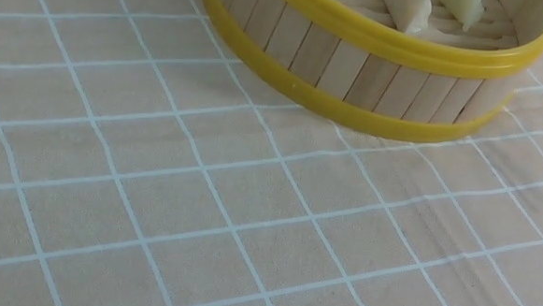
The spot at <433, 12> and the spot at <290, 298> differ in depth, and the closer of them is the spot at <290, 298>.
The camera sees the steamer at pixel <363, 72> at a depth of 481 millimetres.
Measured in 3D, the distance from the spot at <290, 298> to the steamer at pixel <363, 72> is 146 millimetres.
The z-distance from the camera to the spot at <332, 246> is 438 millimetres.
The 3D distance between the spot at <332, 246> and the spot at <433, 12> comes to 212 millimetres.
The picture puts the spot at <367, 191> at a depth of 481 millimetres.
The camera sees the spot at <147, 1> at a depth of 522 millimetres.
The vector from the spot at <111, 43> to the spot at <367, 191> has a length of 168 millimetres.
